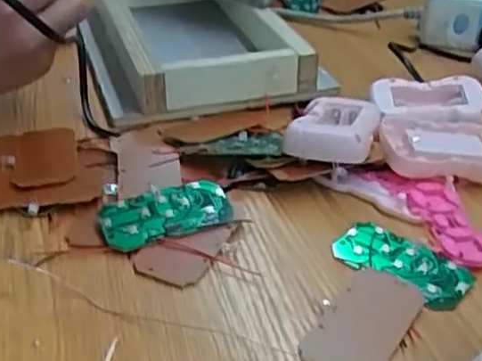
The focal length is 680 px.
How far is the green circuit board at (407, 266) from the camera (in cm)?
36.6
